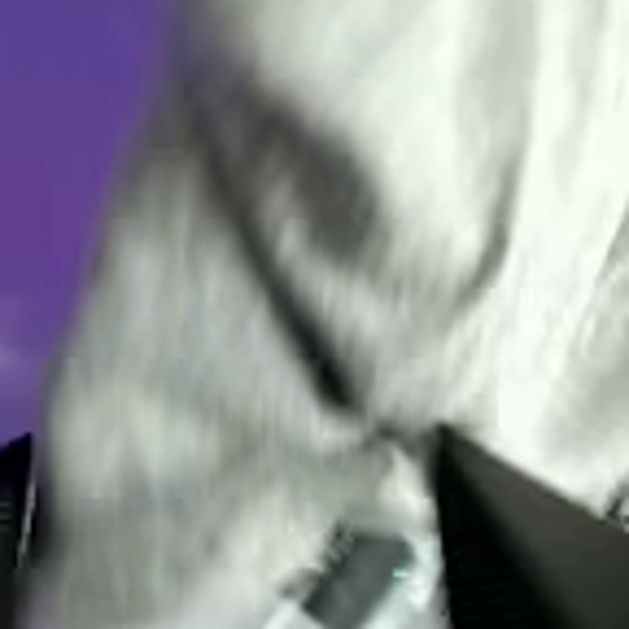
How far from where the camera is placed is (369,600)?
35.3cm

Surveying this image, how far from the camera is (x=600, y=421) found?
50.6 centimetres

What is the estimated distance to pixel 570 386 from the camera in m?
0.473

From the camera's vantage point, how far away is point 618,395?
0.513 m
